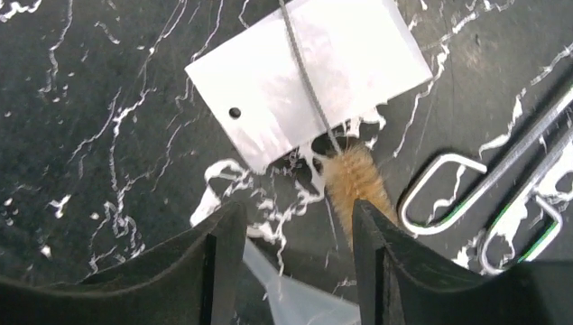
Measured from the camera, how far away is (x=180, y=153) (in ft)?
0.679

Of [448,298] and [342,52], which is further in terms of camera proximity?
[342,52]

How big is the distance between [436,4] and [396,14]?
0.85 inches

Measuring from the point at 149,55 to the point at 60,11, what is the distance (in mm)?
46

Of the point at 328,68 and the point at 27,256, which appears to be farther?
the point at 27,256

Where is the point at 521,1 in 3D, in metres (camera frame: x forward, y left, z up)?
(0.158, -0.100, 0.069)

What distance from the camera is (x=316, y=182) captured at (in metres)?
0.201

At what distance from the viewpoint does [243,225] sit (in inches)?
5.80

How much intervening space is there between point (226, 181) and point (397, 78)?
10.1 cm

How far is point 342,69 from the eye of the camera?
6.84 inches

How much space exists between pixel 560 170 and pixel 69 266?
278mm

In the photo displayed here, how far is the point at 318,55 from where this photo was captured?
17.4 centimetres

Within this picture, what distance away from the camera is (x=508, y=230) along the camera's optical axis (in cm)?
19.4

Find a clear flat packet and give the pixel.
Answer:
(303, 101)

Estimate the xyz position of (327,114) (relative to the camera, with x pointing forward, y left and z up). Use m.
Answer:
(0.185, -0.020, 0.023)

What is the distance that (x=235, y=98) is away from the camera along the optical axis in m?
0.188

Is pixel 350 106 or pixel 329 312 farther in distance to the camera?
pixel 329 312

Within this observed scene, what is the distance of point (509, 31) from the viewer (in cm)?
16.3

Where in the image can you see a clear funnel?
(323,320)

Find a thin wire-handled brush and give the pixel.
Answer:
(353, 179)
